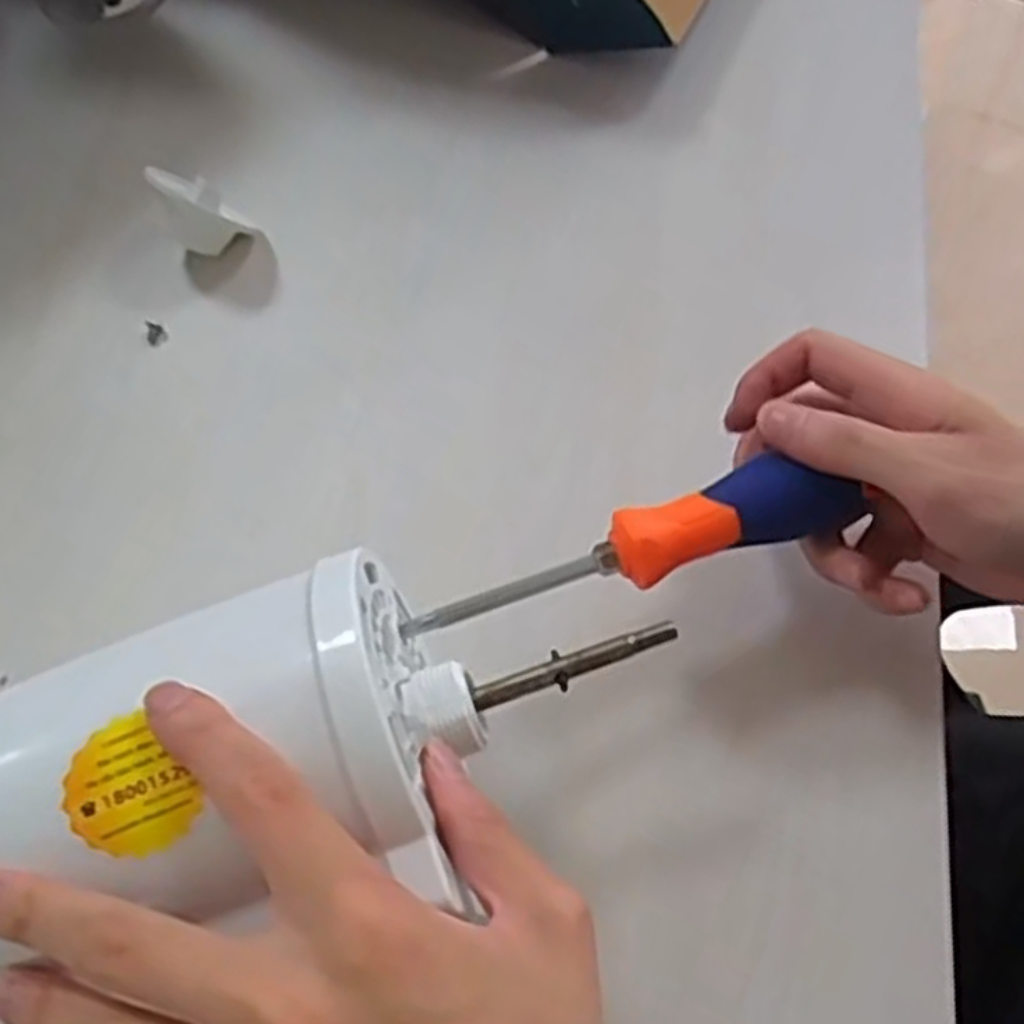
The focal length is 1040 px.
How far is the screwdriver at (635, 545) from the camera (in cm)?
37.4
